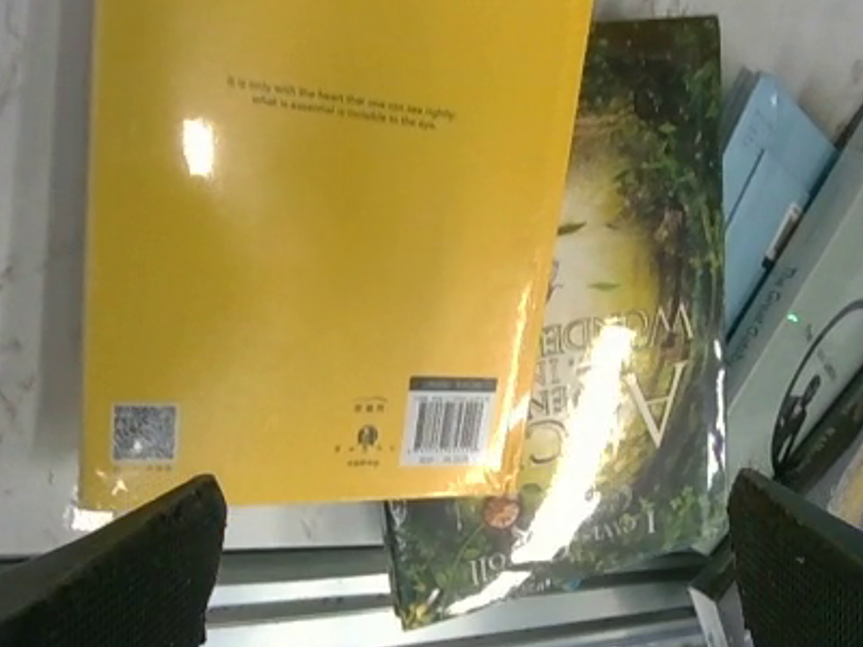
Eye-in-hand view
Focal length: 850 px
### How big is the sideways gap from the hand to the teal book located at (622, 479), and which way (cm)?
About 6.1 cm right.

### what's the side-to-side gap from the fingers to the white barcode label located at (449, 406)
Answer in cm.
0.8 cm left, more or less.

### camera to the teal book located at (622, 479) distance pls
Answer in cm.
Around 34.7 cm.

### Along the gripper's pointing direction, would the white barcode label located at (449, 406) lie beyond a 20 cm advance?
no

